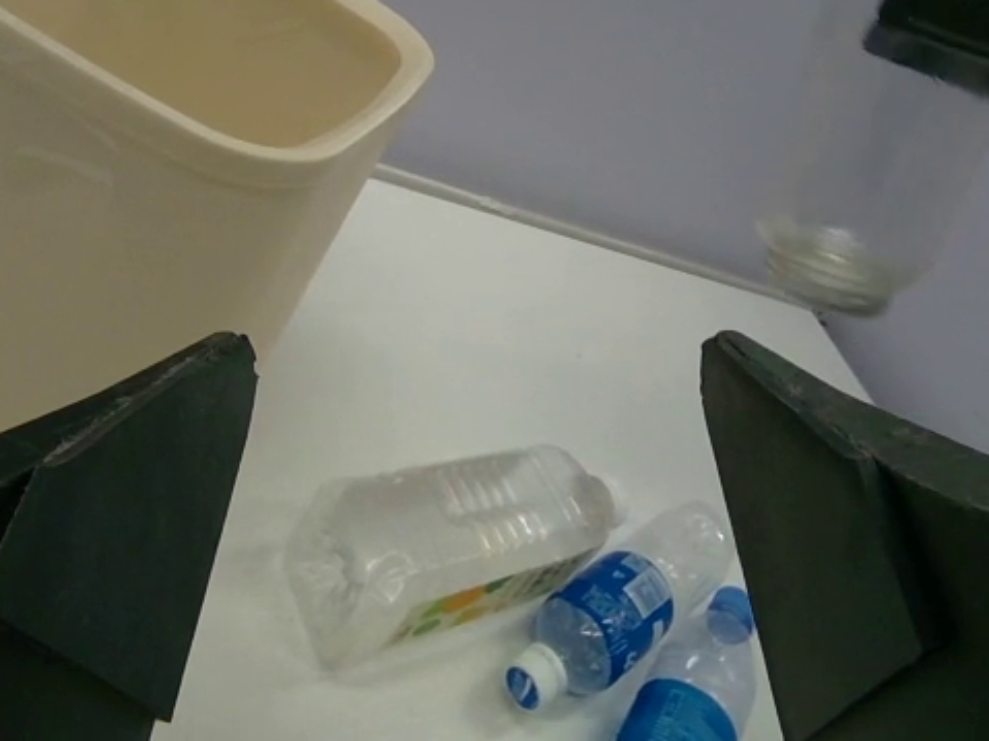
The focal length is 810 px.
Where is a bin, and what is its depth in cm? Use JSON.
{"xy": [129, 106], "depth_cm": 27.2}
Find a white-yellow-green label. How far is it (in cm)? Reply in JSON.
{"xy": [451, 611], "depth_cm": 44.3}
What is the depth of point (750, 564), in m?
0.12
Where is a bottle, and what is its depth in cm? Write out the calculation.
Pixel: (612, 616)
Endpoints: (586, 570), (649, 649)
Apparent span = √((649 − 586)² + (649 − 570)²) = 101 px
True span ≈ 5.8 cm
Depth = focal length × true span ÷ apparent span = 810 × 5.8 ÷ 101 = 46.5 cm
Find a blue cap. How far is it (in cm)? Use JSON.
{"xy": [731, 601], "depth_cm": 55.7}
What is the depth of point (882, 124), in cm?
27.9
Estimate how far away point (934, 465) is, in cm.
8.3
